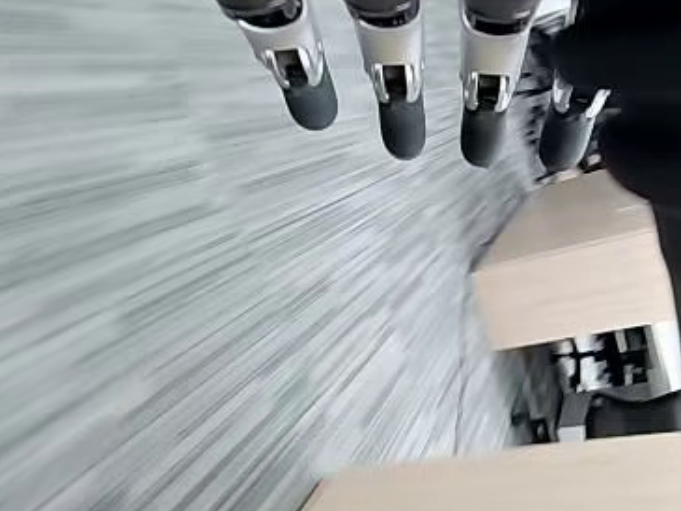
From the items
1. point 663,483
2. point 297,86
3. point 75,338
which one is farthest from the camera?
point 75,338

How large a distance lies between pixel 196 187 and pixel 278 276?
0.23 meters

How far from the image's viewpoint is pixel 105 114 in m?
0.95

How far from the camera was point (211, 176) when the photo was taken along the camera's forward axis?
1.10 metres

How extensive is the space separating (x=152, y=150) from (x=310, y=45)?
2.972ft

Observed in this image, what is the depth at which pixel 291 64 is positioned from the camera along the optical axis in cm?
15.6

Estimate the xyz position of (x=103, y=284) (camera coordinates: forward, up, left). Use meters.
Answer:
(0.867, -0.042, 0.317)

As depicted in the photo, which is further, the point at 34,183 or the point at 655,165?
the point at 34,183

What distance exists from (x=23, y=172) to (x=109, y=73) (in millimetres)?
236

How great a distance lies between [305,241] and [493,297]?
76.3cm

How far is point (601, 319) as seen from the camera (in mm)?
1639

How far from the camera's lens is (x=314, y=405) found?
1168mm

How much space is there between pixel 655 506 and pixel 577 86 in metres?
0.80

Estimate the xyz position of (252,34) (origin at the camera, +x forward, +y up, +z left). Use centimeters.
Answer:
(14.3, 5.0, 1.9)

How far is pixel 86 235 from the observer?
34.29 inches

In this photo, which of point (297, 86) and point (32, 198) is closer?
point (297, 86)

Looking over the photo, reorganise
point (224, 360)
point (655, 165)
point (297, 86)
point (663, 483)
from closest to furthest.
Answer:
point (655, 165) < point (297, 86) < point (663, 483) < point (224, 360)

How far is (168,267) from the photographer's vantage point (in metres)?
0.97

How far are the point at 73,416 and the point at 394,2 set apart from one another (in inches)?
30.79

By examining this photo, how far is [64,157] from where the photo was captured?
876 mm

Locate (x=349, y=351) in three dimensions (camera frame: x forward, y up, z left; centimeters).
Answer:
(131.9, -21.7, -2.3)

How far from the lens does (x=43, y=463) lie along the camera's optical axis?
737 mm
